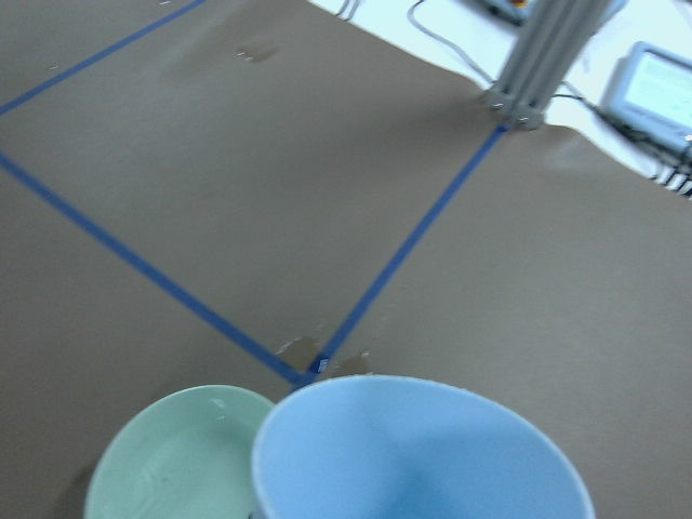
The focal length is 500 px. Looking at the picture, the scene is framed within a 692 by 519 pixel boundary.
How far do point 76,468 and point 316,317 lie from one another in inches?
7.56

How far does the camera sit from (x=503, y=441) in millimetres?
176

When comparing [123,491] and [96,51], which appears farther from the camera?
[96,51]

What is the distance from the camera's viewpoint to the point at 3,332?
365mm

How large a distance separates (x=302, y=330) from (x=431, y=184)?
206 millimetres

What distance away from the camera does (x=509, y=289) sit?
1.440 feet

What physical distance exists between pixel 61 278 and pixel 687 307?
1.763ft

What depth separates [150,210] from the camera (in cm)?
44.2

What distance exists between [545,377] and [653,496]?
0.347 ft

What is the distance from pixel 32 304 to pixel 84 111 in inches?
8.57

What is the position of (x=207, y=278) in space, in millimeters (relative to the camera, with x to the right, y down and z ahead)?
(-115, 17, 410)

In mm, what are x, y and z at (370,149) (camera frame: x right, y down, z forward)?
(25, -112, 516)

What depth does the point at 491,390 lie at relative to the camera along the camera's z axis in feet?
1.26

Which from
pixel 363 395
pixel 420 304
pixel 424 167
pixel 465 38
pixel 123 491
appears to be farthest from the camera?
pixel 465 38

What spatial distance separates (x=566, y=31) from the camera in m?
0.47

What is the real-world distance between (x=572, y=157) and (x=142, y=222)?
44.4 centimetres

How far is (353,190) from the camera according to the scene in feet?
1.58

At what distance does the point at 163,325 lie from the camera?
38.3 cm

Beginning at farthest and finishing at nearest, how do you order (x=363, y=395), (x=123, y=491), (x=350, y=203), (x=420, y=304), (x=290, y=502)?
(x=350, y=203), (x=420, y=304), (x=123, y=491), (x=363, y=395), (x=290, y=502)

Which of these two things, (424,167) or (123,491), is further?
(424,167)

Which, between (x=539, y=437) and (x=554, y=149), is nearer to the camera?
(x=539, y=437)

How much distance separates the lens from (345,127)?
0.53 meters

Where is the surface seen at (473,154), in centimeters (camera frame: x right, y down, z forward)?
(13.4, -11.0, 52.8)
